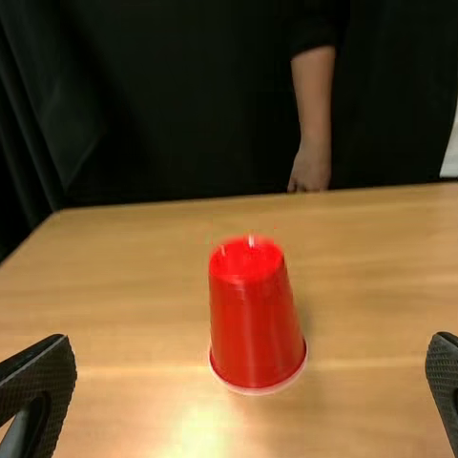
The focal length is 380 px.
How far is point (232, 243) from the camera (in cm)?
32.9
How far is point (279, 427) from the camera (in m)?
0.30
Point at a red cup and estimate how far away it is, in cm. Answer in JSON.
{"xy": [259, 347], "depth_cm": 30.7}
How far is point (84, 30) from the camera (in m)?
0.64
